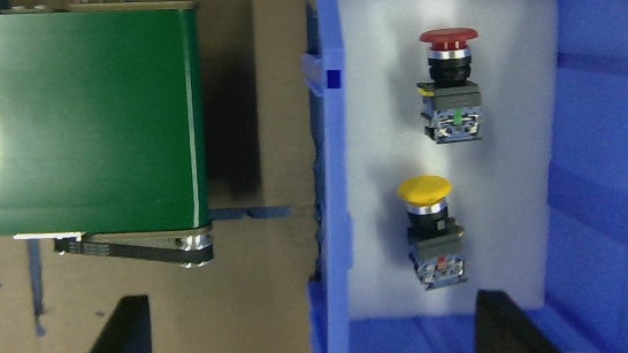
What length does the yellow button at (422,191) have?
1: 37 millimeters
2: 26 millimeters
1

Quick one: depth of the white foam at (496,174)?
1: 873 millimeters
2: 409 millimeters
2

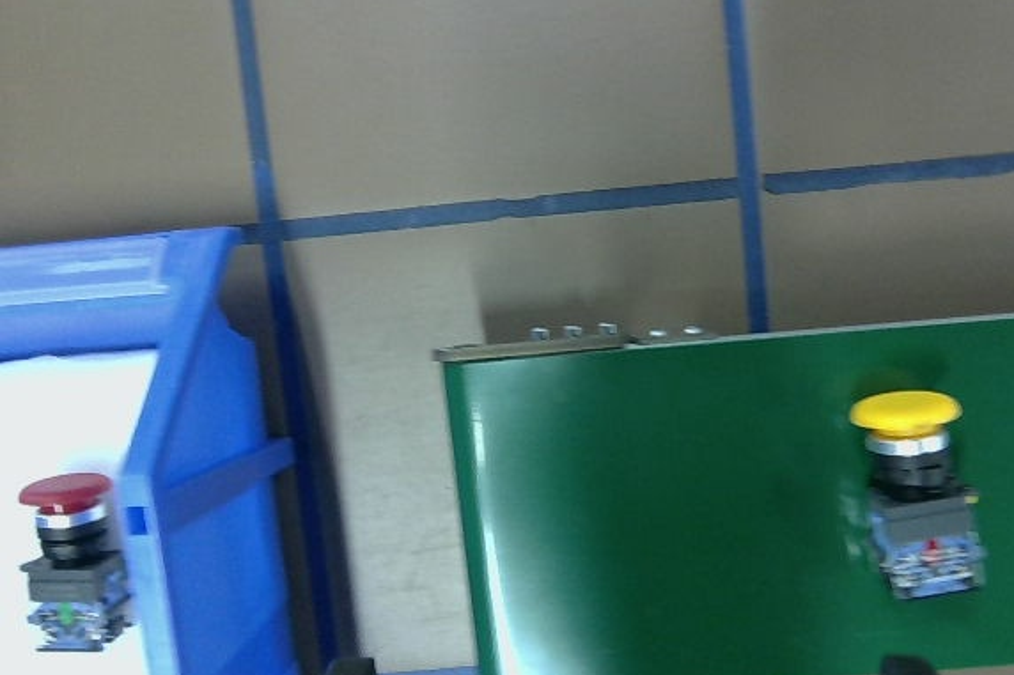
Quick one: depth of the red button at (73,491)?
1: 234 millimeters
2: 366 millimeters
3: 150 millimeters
2

